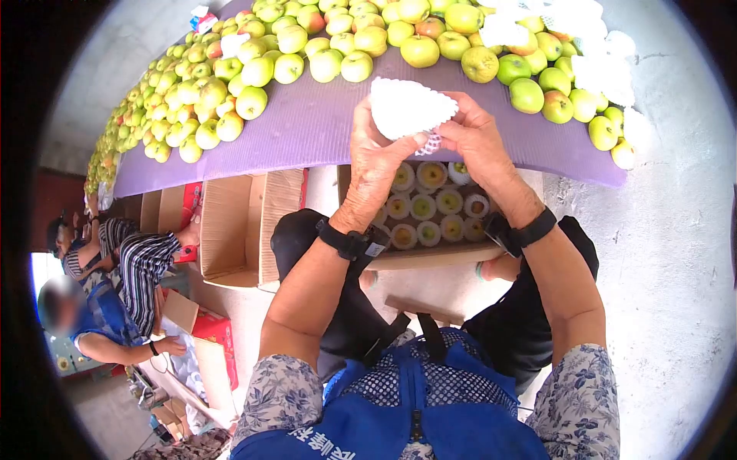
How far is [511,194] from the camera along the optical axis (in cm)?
23.2

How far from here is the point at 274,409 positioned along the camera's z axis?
0.526 feet

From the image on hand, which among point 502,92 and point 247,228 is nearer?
point 502,92

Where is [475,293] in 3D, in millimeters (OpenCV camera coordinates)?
(279, 183, 729)

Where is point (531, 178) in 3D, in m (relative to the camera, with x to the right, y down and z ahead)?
(0.508, -0.216, 0.725)

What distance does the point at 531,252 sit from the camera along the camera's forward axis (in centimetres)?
25.3

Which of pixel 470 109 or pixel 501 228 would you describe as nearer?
pixel 470 109

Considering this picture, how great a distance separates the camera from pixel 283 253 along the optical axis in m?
0.317

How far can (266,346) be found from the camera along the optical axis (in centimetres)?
25.8

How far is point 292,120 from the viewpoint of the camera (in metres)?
0.360

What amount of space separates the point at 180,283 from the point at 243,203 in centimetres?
67.7

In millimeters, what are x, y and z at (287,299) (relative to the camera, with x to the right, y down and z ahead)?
(-132, 79, 272)

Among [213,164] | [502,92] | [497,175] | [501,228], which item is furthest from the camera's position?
[213,164]

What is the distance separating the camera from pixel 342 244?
277 mm

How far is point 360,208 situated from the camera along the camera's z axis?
0.265 meters

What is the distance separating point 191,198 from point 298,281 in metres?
0.992

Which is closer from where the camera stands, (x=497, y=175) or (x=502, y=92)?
(x=497, y=175)

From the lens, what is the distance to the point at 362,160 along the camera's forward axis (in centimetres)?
25.1

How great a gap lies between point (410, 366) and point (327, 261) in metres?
0.169

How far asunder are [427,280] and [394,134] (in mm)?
564

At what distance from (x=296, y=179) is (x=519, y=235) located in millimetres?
601

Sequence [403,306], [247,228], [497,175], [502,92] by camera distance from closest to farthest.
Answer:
[497,175]
[502,92]
[403,306]
[247,228]

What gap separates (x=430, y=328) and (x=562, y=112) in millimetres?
459
